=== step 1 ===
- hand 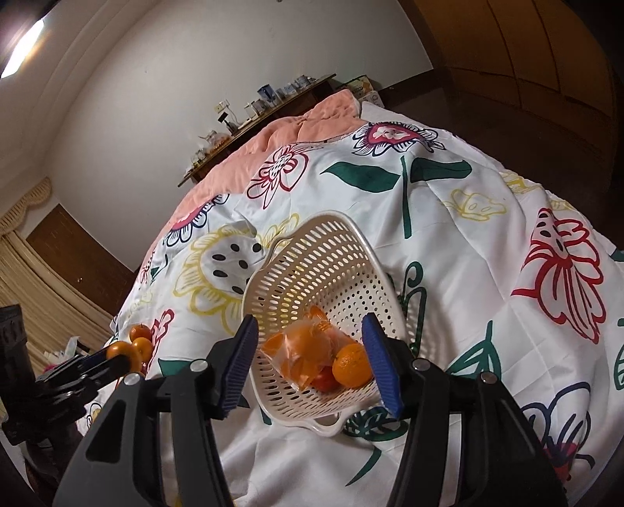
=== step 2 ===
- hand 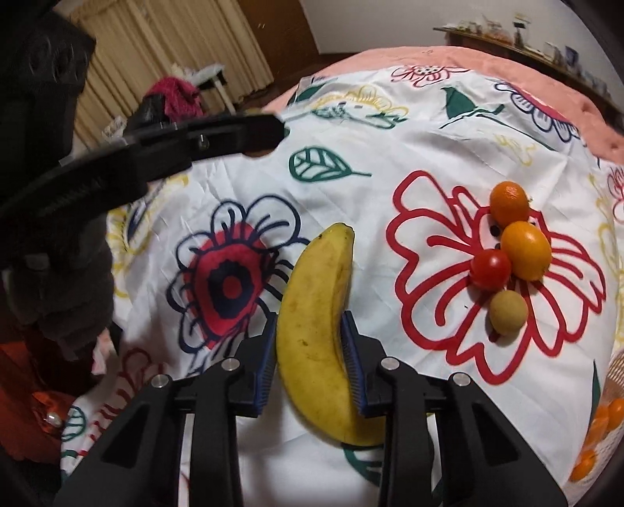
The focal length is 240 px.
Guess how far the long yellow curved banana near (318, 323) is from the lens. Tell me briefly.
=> I'd estimate 0.107 m.
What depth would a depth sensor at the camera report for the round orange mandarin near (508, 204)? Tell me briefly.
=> 0.131 m.
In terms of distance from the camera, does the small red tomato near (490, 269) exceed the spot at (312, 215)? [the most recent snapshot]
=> no
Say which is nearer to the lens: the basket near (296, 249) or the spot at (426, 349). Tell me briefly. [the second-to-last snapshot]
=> The nearer one is the spot at (426, 349).
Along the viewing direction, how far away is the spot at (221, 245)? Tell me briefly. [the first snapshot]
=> Approximately 0.365 m.
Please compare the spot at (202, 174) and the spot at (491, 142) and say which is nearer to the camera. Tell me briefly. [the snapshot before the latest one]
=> The spot at (491, 142) is in front.
